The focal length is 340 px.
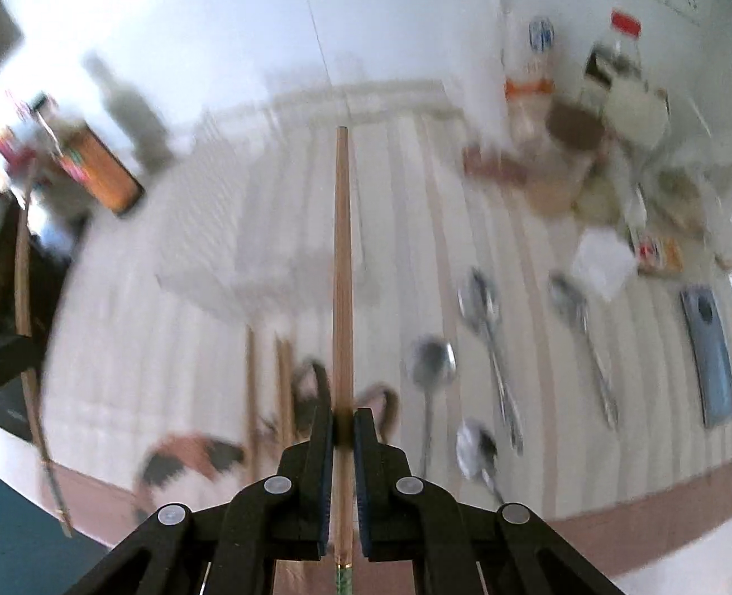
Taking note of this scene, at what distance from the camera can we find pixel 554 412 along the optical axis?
0.238 metres

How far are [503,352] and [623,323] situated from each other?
5.25 inches

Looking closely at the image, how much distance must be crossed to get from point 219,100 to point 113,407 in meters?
0.387

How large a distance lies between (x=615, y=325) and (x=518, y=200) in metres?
0.156

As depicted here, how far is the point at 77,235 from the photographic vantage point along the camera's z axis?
40.2cm

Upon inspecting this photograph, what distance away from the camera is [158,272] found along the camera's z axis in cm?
34.1

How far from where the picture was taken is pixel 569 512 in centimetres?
20.1

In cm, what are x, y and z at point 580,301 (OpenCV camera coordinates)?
(19.6, -0.2, 27.2)

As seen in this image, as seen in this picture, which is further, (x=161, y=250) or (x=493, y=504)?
(x=161, y=250)

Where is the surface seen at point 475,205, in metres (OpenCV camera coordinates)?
(0.108, -0.092, 0.323)

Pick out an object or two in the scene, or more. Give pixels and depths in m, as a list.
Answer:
- striped cloth [211,353]: 0.293 m

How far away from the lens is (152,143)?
397 millimetres

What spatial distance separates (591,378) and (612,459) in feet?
0.242

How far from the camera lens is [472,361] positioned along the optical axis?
26.4 cm

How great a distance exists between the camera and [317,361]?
278mm

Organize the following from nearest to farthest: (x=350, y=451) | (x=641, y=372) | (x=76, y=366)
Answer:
(x=350, y=451)
(x=641, y=372)
(x=76, y=366)

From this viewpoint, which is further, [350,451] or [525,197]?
[525,197]

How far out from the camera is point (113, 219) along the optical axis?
0.397 m
